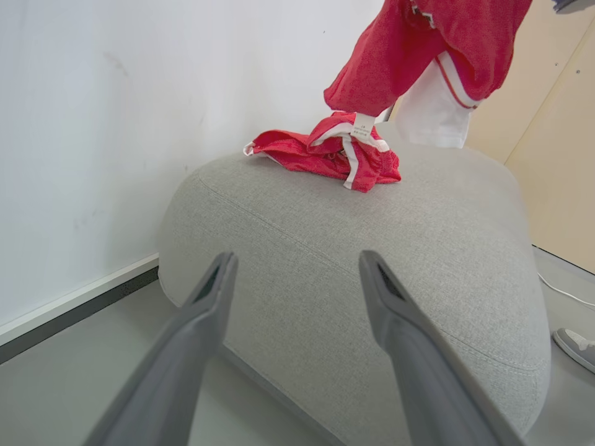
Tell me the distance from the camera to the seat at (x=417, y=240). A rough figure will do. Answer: 394 mm, roughly.
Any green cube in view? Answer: no
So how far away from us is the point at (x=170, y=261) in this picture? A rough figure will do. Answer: About 474 mm.
